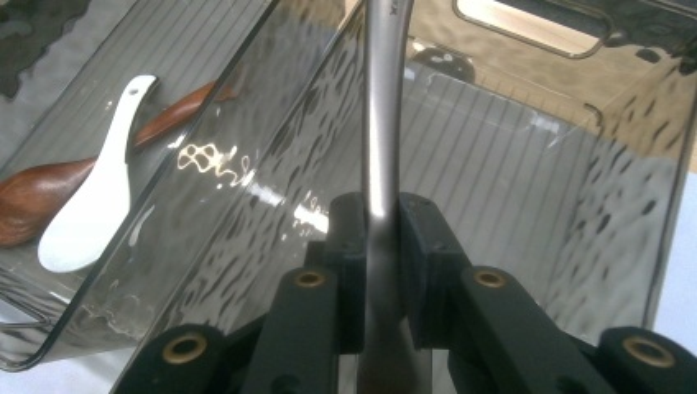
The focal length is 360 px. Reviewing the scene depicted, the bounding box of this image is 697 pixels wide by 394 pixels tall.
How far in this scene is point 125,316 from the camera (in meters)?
0.161

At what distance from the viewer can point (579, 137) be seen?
0.742 ft

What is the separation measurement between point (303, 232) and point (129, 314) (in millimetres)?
94

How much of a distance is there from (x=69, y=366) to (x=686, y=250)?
0.350m

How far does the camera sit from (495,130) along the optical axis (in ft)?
0.754

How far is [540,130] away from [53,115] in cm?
32.2

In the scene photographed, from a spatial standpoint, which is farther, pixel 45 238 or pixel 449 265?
pixel 45 238

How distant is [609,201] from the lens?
0.179m

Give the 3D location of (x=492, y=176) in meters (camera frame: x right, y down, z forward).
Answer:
(0.089, -0.013, 0.220)

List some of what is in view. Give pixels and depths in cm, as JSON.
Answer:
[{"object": "white spoon", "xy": [94, 210], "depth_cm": 20.0}, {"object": "slim metal utensil", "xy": [378, 123], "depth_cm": 8.9}, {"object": "wooden spoon", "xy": [32, 192], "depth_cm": 20.5}]

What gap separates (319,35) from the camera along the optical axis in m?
0.230

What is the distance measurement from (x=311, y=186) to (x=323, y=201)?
0.44 inches

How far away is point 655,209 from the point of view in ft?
0.471

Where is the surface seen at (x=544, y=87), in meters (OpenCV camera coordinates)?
(0.129, -0.072, 0.233)

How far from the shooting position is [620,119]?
0.208 metres

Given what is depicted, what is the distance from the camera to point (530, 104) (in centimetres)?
23.5

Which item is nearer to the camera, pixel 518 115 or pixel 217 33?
pixel 518 115

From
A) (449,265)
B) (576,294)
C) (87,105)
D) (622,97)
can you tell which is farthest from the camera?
(87,105)
